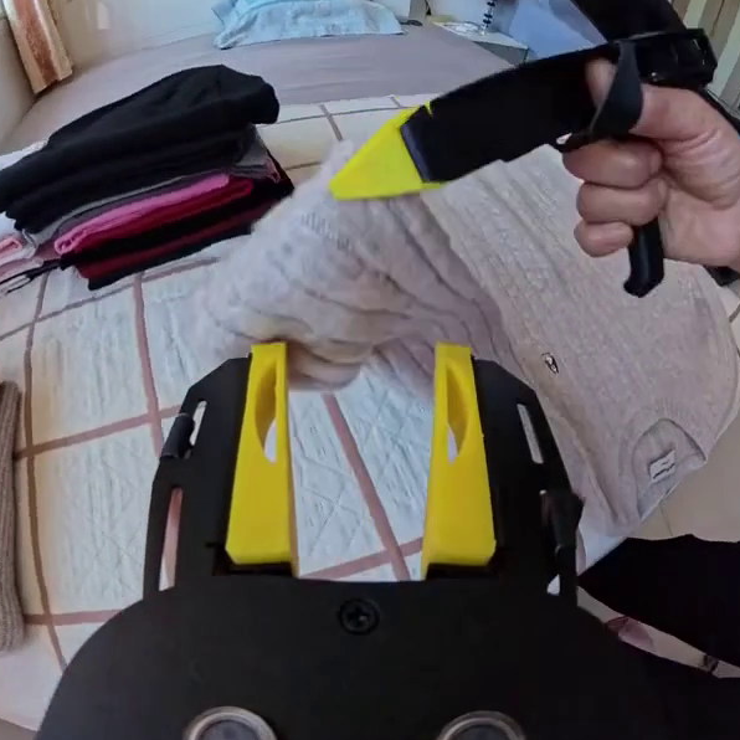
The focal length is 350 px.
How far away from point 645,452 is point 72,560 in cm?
65.9

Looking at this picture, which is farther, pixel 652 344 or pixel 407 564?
pixel 652 344

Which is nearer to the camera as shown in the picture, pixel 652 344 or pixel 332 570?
pixel 332 570

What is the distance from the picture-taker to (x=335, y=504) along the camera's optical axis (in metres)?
0.31

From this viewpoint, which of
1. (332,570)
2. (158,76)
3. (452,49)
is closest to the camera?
(332,570)

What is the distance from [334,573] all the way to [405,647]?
27.5 centimetres

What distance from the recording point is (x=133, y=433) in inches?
12.50

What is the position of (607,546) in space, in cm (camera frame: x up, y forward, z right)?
(-20.5, 32.1, 27.6)

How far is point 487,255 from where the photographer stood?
17.93 inches

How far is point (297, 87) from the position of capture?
72.6 centimetres

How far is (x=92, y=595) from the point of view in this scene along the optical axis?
232mm

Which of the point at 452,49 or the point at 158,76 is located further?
the point at 452,49

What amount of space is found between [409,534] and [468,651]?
0.919ft

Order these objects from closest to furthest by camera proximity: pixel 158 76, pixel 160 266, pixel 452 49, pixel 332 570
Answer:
pixel 332 570
pixel 160 266
pixel 158 76
pixel 452 49

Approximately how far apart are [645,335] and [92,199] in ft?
2.48

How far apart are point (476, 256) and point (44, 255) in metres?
0.64

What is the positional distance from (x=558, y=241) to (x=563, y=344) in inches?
8.02

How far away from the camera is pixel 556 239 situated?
0.49 meters

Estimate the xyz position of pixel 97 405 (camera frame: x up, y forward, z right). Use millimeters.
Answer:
(-46, 326, -314)

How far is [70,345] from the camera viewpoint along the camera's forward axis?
1.149 ft

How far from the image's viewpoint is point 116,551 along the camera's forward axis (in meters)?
0.26

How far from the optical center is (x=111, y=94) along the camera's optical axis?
0.73 meters

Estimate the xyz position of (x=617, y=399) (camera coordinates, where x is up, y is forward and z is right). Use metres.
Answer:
(-0.040, 0.377, 0.312)
